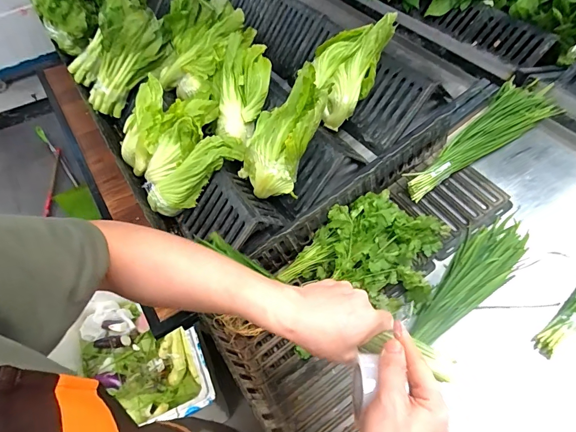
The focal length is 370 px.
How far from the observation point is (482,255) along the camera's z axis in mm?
613

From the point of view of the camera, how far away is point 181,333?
53.78 inches

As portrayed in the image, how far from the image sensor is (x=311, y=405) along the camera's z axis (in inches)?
23.18

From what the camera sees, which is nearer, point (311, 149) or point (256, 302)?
point (256, 302)

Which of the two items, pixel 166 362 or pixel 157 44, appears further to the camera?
pixel 166 362

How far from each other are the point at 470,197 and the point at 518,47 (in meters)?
0.462

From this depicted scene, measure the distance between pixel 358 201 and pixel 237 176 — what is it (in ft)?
0.868

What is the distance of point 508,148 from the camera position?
70.7cm

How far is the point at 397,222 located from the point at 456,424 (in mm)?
316

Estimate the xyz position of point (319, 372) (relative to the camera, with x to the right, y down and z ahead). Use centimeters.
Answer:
(5.2, 25.6, 60.5)

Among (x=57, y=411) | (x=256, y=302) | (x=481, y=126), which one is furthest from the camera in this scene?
(x=481, y=126)

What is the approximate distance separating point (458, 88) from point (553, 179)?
281mm

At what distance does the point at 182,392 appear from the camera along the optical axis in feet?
4.253

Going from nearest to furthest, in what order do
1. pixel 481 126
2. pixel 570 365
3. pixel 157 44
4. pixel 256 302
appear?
pixel 256 302, pixel 570 365, pixel 481 126, pixel 157 44

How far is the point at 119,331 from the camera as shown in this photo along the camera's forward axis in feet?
4.609

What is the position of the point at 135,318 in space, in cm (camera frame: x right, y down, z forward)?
(-59.1, 39.9, 144.8)

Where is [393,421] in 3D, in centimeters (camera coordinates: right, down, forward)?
(8.4, 16.2, 29.2)

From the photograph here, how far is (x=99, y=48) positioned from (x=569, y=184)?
114.1 cm

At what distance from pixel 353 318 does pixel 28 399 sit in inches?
10.48

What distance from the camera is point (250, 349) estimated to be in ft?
2.127

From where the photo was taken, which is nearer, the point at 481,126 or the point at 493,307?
the point at 493,307

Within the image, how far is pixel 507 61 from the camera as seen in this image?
884 mm

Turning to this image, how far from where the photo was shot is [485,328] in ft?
1.933
